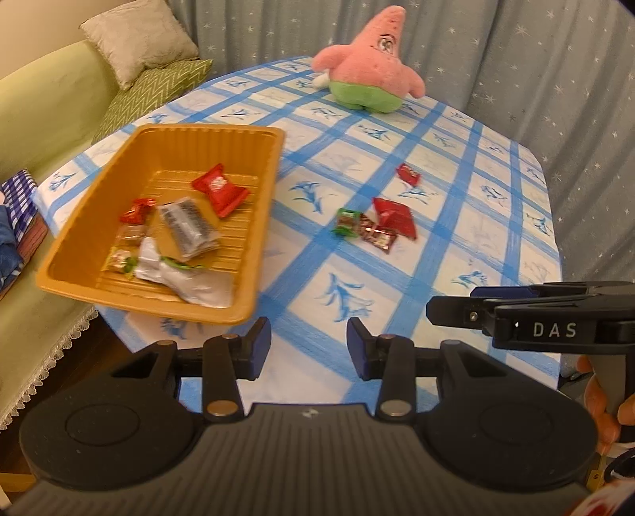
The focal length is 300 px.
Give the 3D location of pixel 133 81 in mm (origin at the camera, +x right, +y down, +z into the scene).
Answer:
(-686, -662, 861)

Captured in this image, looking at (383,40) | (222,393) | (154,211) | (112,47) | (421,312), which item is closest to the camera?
(222,393)

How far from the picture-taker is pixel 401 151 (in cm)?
47.9

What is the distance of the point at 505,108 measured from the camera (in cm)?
65.8

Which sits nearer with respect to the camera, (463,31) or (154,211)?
(154,211)

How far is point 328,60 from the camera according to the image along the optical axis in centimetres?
48.5

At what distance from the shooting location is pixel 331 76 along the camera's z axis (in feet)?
1.71

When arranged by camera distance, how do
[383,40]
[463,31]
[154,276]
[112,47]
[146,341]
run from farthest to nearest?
[112,47] > [463,31] > [383,40] > [154,276] > [146,341]

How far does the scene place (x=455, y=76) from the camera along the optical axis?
633 millimetres

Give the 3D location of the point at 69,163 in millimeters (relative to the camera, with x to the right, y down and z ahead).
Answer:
(-426, -155, 377)

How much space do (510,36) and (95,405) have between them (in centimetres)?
98.1

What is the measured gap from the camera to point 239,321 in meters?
0.19

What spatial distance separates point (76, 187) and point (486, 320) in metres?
0.52

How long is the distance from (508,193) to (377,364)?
0.53 m

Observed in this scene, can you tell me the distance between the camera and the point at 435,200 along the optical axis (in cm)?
41.0

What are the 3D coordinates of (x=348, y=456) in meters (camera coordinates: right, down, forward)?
(0.007, 0.039, 0.046)

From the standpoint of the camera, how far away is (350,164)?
1.437 ft

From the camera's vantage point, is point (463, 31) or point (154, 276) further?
point (463, 31)

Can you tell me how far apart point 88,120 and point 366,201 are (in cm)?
123.9

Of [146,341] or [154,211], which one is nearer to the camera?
[146,341]

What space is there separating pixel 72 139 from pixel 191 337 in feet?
4.00

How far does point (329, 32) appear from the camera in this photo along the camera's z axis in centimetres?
75.7

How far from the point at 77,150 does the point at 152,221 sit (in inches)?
41.14
